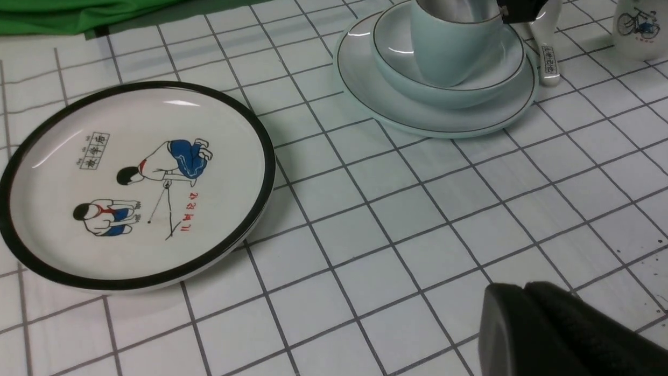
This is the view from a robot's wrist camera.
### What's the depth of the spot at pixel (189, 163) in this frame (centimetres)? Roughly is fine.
Maybe 38 cm.

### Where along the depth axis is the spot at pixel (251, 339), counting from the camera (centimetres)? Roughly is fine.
Around 30 cm.

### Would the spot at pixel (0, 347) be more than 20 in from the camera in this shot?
no

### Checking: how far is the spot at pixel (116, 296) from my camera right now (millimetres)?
That's 315 mm.

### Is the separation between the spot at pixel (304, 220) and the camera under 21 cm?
no

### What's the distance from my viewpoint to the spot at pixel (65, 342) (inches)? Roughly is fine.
Depth: 12 in.

